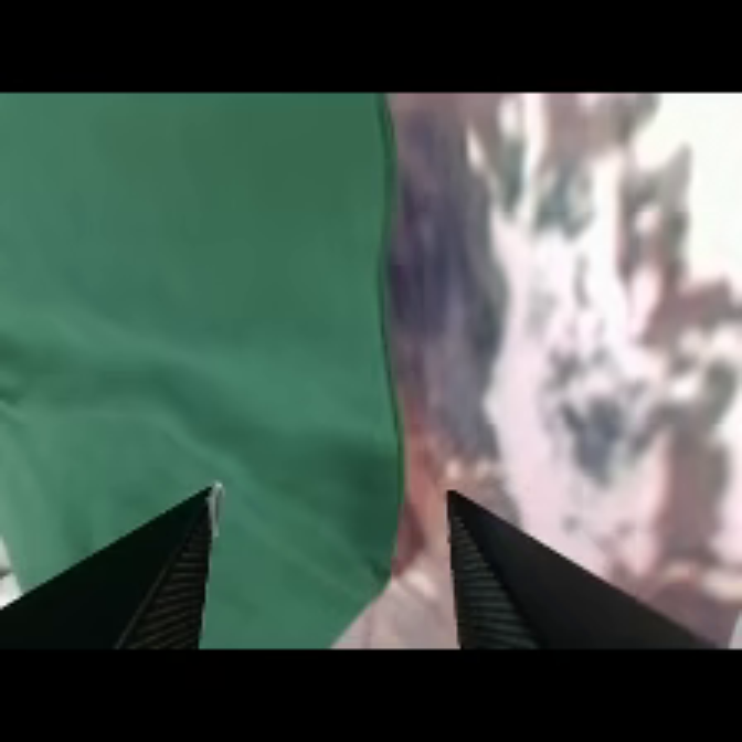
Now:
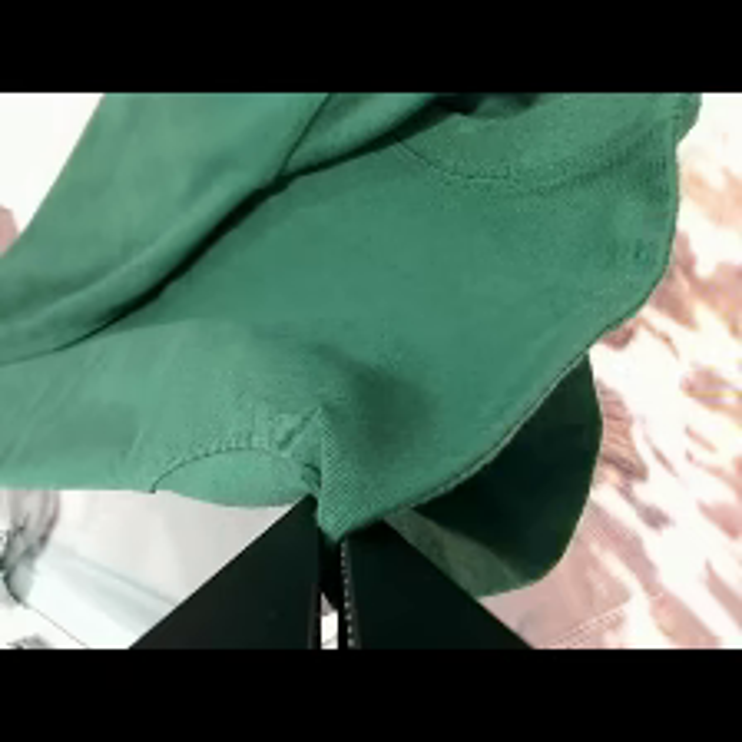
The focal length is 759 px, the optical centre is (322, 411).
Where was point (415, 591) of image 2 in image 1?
on the gripper
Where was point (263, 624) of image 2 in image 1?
on the gripper
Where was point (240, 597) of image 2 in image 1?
on the gripper
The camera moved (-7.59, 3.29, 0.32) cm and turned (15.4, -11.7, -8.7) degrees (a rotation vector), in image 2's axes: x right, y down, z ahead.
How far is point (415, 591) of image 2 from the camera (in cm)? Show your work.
Same point in image 1: it moves with the camera, so can't triangulate
Estimated depth ~ 14.0 cm
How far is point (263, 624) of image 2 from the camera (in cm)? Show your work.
Same point in image 1: it moves with the camera, so can't triangulate
Estimated depth ~ 12.9 cm
